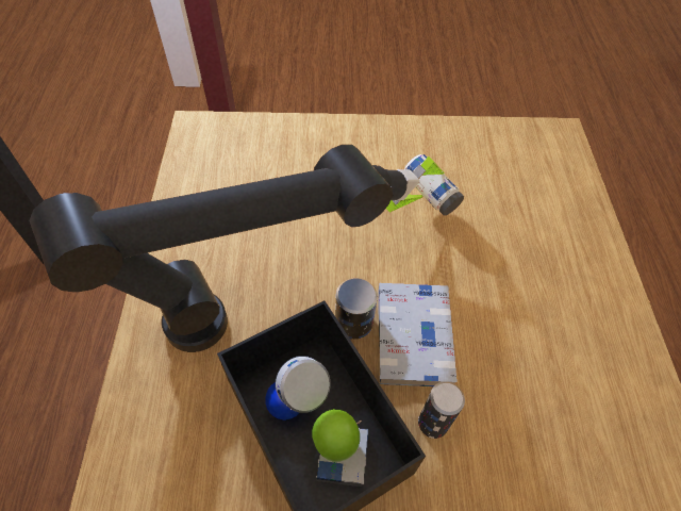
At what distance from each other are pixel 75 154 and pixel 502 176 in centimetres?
197.2

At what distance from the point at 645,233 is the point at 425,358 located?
5.611ft

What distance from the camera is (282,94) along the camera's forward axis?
104.57 inches

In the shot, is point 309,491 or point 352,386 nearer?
point 309,491

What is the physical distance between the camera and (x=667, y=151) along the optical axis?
2489mm

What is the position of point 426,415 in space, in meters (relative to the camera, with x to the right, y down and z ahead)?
(0.138, 0.258, 0.846)

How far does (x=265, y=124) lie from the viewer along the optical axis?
133.1 centimetres

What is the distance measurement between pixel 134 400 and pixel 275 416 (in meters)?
0.257

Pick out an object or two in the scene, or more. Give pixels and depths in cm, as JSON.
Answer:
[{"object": "can", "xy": [355, 307], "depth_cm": 91.3}, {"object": "book", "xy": [415, 335], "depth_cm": 97.6}, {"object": "jar", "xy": [436, 188], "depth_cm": 106.5}]

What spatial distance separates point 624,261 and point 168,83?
7.651ft

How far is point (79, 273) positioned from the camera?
674mm

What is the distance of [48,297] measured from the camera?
77.30 inches

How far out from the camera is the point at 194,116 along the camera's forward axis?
1.340m

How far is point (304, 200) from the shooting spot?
2.535 ft

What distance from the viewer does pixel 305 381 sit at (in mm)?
836

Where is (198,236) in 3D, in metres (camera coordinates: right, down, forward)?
(-0.198, -0.026, 0.732)

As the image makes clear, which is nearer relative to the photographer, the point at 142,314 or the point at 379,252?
the point at 142,314
